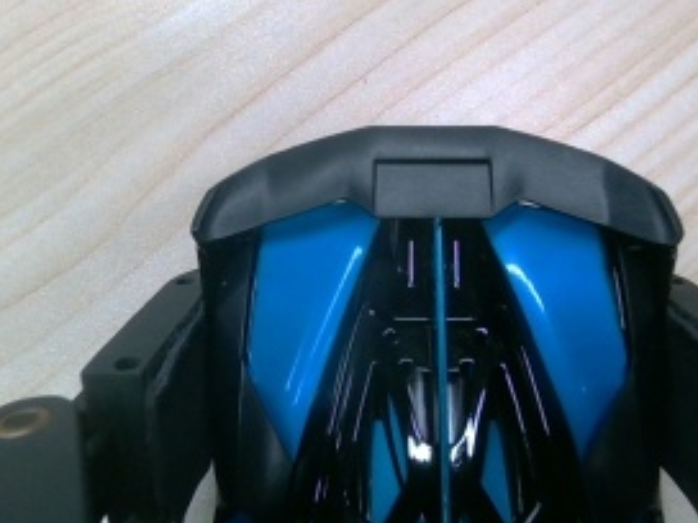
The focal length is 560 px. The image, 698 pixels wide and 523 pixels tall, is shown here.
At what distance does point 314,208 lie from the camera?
0.07m

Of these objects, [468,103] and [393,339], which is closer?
[393,339]

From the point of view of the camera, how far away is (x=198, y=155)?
4.70 inches

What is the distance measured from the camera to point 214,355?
77 mm

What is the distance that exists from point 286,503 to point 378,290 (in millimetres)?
29

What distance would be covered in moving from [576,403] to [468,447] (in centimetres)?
1.5

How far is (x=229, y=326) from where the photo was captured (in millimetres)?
75

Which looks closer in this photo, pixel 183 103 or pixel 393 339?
pixel 393 339

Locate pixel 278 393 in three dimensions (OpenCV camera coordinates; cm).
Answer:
(-0.9, 1.7, 7.1)

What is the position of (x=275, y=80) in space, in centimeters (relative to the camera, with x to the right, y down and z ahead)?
(-1.6, -4.0, 12.4)

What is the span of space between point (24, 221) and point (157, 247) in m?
0.03

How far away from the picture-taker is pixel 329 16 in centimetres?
12.8

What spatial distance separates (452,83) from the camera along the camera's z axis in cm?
12.2

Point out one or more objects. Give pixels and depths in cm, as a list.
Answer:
- unmarked blue-black toy car (437, 380): 7.1 cm

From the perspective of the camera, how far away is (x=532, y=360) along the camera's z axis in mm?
69

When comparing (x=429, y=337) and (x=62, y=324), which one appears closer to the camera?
(x=429, y=337)

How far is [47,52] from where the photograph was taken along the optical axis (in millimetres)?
127

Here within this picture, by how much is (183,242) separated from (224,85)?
0.120ft
